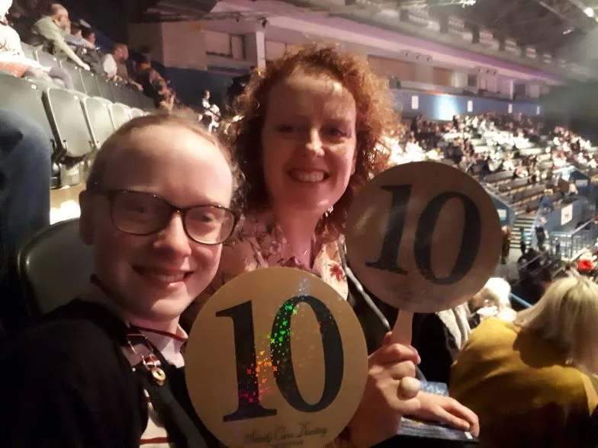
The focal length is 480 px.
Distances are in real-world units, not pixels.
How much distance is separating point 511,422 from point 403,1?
166 centimetres

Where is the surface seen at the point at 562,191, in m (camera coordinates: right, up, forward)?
(1.33, 0.16, 2.40)

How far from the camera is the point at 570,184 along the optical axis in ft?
7.84

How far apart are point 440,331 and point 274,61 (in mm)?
579

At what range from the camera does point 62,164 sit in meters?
1.72

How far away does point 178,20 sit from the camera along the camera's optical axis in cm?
195

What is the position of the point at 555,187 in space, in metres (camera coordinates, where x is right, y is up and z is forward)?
(1.33, 0.19, 2.46)

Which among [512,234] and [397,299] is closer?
[397,299]

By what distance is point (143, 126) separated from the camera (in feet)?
1.77

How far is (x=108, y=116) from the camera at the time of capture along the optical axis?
2016mm

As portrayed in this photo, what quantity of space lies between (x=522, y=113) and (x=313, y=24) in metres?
1.43

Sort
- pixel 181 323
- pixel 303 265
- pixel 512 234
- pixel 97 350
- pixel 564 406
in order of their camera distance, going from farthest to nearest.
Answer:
1. pixel 512 234
2. pixel 564 406
3. pixel 303 265
4. pixel 181 323
5. pixel 97 350

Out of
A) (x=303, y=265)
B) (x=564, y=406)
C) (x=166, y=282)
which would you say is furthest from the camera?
(x=564, y=406)

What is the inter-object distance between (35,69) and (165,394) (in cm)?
192

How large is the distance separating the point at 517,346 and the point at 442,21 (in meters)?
1.40

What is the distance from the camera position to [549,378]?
137 cm

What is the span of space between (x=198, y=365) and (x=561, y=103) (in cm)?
254

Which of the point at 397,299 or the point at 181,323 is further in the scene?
the point at 181,323

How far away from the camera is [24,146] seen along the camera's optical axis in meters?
0.63

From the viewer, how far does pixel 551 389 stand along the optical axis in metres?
1.37

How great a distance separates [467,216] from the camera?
1.70 ft

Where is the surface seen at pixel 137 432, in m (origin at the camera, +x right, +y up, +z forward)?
(-0.14, -0.18, 0.42)

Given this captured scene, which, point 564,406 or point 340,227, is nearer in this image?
point 340,227
